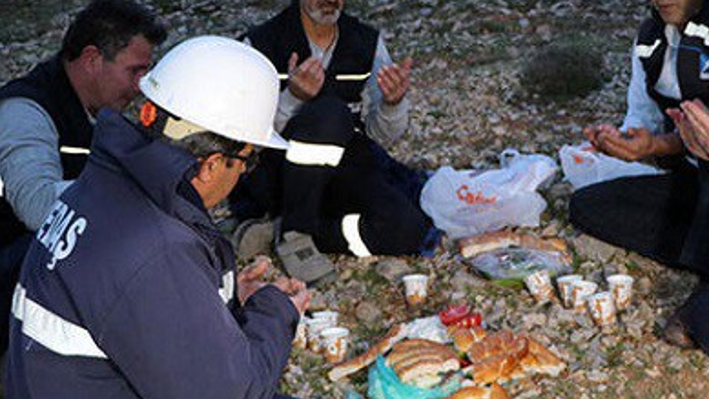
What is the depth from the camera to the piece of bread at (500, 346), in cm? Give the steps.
Edge pixels: (465, 352), (527, 345)
True size across the line of sight ≈ 29.4 cm
Size in pixels = √((527 - 465)² + (352 - 345)²) = 62 px
Focal length ≈ 1020 px
Distance = focal length × true size / size in pixels = 1020 × 29.4 / 62 = 483.7 cm
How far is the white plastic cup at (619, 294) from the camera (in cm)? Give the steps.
Edge pixels: (619, 273), (619, 311)
True size across the line of sight ≈ 19.5 cm
Size in pixels = 311 - 273 = 38 px
Distance = focal length × true size / size in pixels = 1020 × 19.5 / 38 = 523.4 cm
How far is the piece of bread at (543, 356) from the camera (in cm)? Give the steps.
Edge pixels: (521, 365), (567, 365)
True size across the line of sight ≈ 21.7 cm
Size in pixels = 567 - 521 = 46 px
Distance = focal length × true size / size in pixels = 1020 × 21.7 / 46 = 481.2 cm
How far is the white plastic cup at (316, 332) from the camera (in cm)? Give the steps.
Edge pixels: (336, 312), (310, 349)
True size across the line of sight ≈ 23.3 cm
Size in pixels = √((336 - 310)² + (349 - 312)²) = 45 px
Distance = focal length × true size / size in pixels = 1020 × 23.3 / 45 = 528.1 cm
